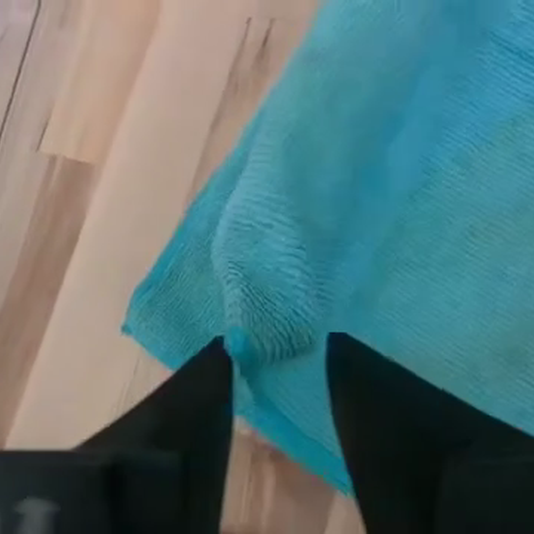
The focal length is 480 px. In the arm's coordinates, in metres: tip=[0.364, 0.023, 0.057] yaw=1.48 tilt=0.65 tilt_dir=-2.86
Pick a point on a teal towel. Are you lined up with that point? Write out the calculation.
Teal towel: pixel (267, 304)
Spot straight below the gripper: (304, 366)
Offset right in the image ≈ -0.007 m
Offset up in the image ≈ 0.015 m
Image right, in the arm's axes = (cos(yaw), sin(yaw)) = (cos(1.48), sin(1.48)) = (0.091, 0.996)
Image up, in the arm's axes = (-sin(yaw), cos(yaw)) = (-0.996, 0.091)
Move = offset right × image right + offset up × image up = -0.007 × (0.091, 0.996) + 0.015 × (-0.996, 0.091) = (-0.016, -0.006) m
New position = tip + move = (0.364, 0.023) + (-0.016, -0.006) = (0.348, 0.017) m
Distance to move = √((-0.016)² + (-0.006)²) = 0.017 m
Lined up (within 0.02 m)? 0.017 < 0.02, so yes
